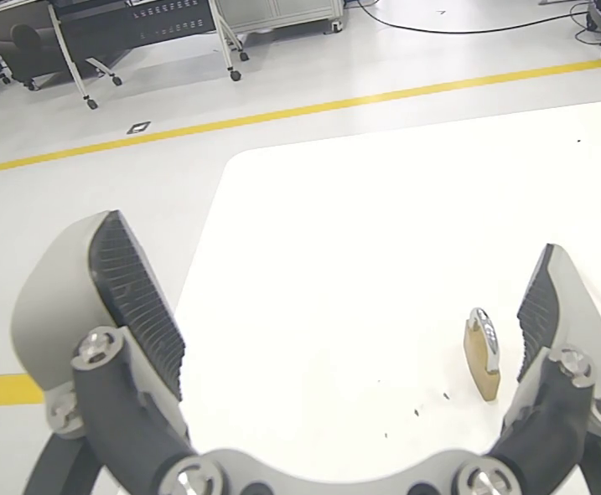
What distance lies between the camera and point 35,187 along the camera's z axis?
2.19 meters

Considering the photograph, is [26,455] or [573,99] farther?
[573,99]

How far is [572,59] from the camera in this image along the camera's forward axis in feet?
6.19

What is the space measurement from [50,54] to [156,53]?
75.9cm

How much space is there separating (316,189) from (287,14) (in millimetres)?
2893

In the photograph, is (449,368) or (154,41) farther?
(154,41)

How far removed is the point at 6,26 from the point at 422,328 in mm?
3940

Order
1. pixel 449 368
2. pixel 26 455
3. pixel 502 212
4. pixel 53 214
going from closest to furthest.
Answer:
pixel 449 368 < pixel 502 212 < pixel 26 455 < pixel 53 214

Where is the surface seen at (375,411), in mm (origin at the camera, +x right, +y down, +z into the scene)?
(52, 114, 279)

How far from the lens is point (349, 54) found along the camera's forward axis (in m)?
2.50

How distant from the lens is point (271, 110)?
218.6 centimetres

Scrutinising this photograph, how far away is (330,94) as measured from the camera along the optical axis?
217.6 cm

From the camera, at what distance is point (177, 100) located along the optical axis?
2.55 m

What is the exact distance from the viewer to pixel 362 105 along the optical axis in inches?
79.83

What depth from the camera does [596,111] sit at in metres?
0.42

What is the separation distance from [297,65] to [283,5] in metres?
0.62

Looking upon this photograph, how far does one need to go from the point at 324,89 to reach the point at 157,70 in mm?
1480

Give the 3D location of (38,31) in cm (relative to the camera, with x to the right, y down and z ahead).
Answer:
(-192.9, -158.7, 300.1)

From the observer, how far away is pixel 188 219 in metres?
1.70

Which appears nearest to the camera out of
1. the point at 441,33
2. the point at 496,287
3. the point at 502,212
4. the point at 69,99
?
the point at 496,287

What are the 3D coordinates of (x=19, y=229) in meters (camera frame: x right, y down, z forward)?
(-1.289, -0.082, 1.955)

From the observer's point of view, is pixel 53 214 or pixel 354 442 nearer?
pixel 354 442

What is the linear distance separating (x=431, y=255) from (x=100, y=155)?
7.627ft
